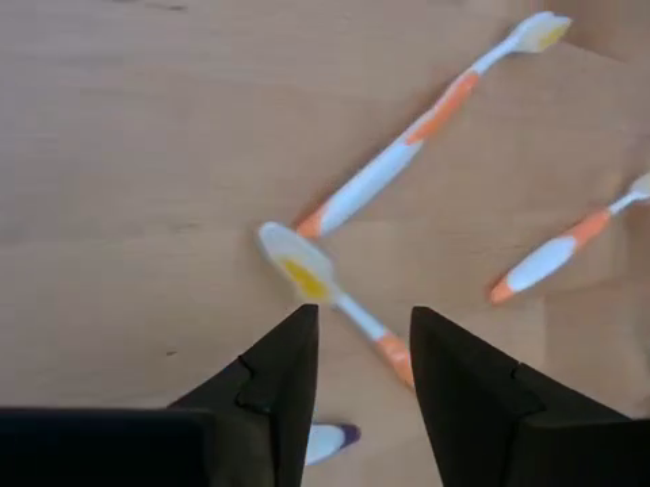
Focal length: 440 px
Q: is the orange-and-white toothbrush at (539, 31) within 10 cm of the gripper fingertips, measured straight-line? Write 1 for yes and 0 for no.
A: 0
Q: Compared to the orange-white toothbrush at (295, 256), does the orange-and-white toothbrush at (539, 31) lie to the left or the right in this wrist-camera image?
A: Right.
